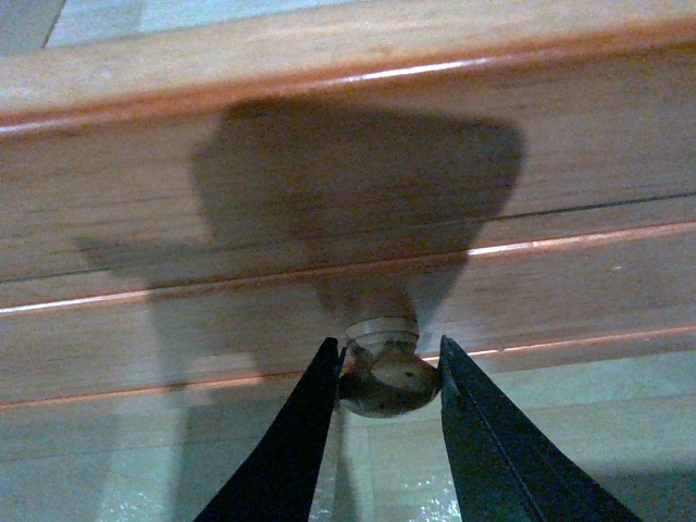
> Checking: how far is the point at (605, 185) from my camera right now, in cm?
6.4 centimeters
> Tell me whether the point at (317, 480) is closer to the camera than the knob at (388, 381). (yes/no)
yes
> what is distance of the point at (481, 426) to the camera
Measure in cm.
7.3 centimeters
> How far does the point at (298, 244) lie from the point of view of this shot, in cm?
7.1 centimeters
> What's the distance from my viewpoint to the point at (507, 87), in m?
0.051 meters
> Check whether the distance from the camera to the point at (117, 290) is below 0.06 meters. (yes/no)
no
